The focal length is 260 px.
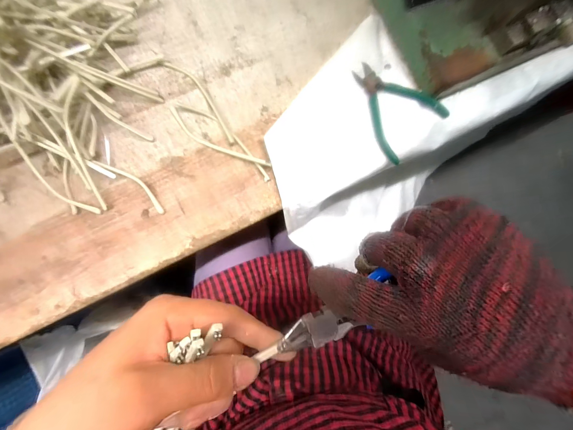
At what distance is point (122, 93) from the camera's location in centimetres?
30.8

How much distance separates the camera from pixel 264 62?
1.071ft

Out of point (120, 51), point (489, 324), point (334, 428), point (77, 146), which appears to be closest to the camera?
point (489, 324)

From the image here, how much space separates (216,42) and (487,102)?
0.368m

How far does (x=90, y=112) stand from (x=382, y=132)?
1.118 feet

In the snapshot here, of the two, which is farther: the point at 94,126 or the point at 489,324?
the point at 94,126

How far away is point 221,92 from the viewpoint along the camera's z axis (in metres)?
0.316

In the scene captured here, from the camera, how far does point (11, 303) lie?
0.268 metres

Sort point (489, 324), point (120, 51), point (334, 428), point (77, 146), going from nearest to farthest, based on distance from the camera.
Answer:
1. point (489, 324)
2. point (334, 428)
3. point (77, 146)
4. point (120, 51)

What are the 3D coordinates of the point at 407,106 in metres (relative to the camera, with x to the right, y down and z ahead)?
(0.151, -0.136, 0.323)

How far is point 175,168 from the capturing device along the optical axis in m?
0.301

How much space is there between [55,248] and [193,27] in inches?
12.07

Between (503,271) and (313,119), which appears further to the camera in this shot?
(313,119)

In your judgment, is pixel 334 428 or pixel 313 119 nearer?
pixel 334 428

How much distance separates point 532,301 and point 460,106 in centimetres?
30.0

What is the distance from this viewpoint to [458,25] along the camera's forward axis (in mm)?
309

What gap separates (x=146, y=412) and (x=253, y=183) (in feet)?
0.749

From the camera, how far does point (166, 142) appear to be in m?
0.304

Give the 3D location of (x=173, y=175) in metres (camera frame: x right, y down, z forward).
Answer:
(-0.132, -0.046, 0.300)

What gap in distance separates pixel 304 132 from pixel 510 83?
11.68 inches

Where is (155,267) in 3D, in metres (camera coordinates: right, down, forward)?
(-0.145, 0.059, 0.287)

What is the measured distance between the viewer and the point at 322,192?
0.316m

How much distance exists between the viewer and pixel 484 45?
12.05 inches
